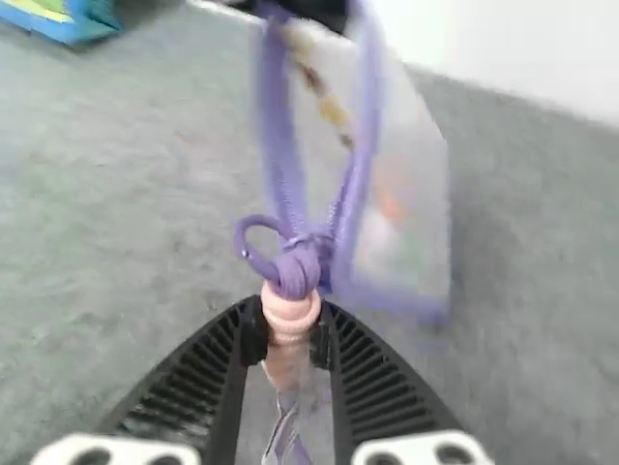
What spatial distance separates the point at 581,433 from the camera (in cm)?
25.5

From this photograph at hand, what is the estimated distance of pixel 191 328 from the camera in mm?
302

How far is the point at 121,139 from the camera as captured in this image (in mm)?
415

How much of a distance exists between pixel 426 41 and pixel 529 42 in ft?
0.338

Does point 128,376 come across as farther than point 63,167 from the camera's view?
No

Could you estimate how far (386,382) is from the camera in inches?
3.71

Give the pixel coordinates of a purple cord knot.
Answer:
(295, 266)

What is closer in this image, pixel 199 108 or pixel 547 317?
pixel 547 317

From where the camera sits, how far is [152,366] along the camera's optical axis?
0.947 ft

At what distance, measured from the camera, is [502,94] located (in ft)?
1.400

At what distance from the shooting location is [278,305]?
119mm

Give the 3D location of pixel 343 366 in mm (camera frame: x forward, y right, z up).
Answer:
(102, 6, -31)

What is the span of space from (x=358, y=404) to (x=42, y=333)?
0.975ft

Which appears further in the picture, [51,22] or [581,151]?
[51,22]

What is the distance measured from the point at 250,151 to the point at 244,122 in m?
0.040

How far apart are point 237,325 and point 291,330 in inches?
0.59

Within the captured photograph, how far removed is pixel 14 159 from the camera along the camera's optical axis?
1.334 feet

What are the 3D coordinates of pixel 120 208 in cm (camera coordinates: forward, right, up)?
(36.6, -16.5, 2.0)
